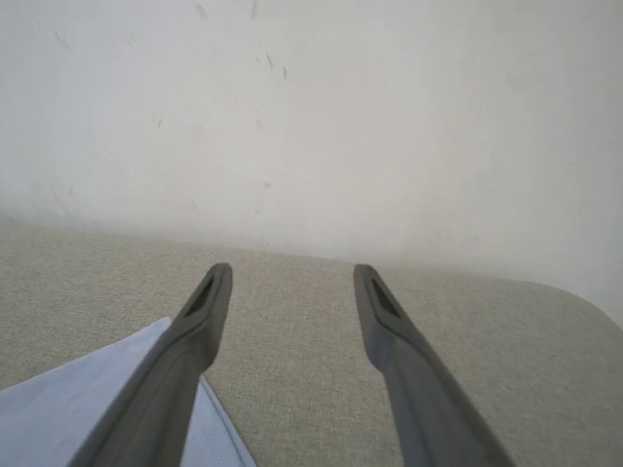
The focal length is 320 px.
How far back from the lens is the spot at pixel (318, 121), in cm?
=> Depth: 39.8 centimetres.
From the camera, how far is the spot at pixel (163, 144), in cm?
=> Approximately 44.5 centimetres.
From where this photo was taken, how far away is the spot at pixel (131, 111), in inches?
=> Roughly 16.7 inches.
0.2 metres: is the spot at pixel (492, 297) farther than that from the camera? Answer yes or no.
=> yes
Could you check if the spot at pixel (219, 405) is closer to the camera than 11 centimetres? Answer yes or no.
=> no
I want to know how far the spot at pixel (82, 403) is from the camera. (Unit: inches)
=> About 8.6 inches from the camera.
